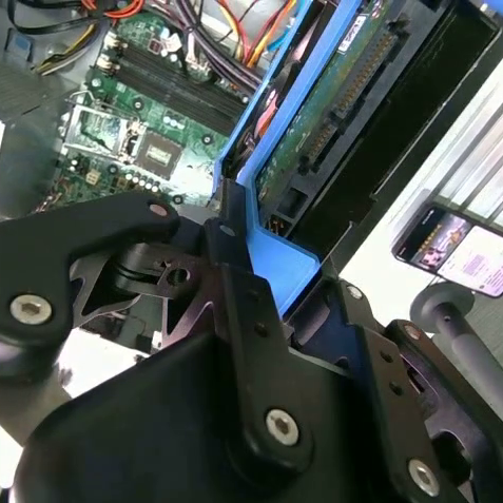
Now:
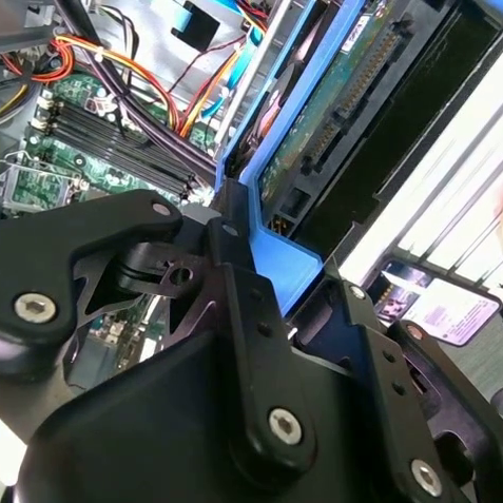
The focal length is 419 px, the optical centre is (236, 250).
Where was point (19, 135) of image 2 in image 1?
[80, 79]
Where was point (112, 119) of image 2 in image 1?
[174, 59]
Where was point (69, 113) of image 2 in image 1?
[132, 54]
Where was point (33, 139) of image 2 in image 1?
[95, 82]
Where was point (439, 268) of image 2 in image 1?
[478, 216]
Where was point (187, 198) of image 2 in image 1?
hidden
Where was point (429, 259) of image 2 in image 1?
[469, 208]
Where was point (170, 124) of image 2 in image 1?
[238, 56]
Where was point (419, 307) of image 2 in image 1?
[458, 256]
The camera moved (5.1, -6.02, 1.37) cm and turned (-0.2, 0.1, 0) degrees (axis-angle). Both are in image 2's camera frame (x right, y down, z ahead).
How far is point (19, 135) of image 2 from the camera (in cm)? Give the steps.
Match in image 1: (80, 79)
Lens distortion: small
With the camera's turn undone = (80, 79) rotated by (0.2, -0.1, 0) degrees = (79, 77)
Disparity in x = 79 − 19 = 60 px
Pixels from centre = 79 − 236 = -157 px
Depth = (focal length × move right − pixels from centre × move ahead) / disparity = (419 × 5.1 − (-157) × 1.37) / 60 = (2136.9 − (-215.09)) / 60 = 2351.99 / 60 = 39.2 cm
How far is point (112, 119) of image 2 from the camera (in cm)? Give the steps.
Match in image 1: (174, 59)
Lens distortion: small
With the camera's turn undone = (174, 59) rotated by (0.2, -0.1, 0) degrees = (173, 57)
Disparity in y = 57 − 119 = -62 px
Pixels from centre = 57 − 250 = -193 px
Depth = (focal length × move down − pixels from centre × move ahead) / disparity = (419 × (-6.02) − (-193) × 1.37) / (-62) = (-2522.38 − (-264.41)) / (-62) = -2257.97 / (-62) = 36.4 cm
